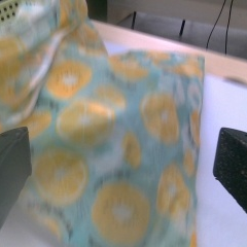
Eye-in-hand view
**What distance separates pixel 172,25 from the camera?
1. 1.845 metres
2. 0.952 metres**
1.

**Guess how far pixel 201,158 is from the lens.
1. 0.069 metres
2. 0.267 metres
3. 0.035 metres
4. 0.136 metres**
2.

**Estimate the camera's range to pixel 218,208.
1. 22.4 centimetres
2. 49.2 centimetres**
1.

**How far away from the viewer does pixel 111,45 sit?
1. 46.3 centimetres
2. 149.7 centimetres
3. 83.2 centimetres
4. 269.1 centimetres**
1.

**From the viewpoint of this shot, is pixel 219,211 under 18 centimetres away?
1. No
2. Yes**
1.

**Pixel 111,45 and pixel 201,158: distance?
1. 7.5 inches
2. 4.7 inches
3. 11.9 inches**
3.

